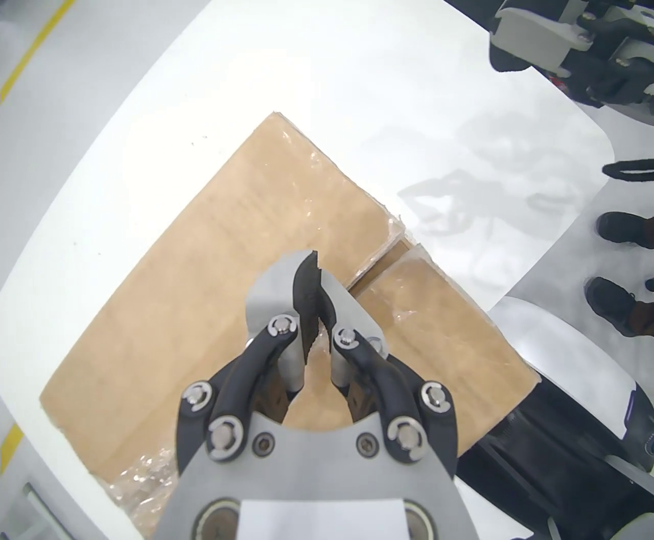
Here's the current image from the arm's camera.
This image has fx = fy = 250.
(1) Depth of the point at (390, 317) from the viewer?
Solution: 0.144 meters.
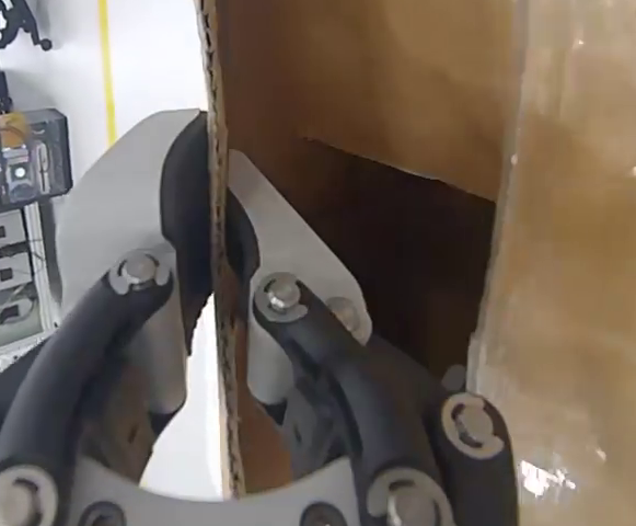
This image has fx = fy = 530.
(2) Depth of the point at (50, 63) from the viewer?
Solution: 2.603 meters.
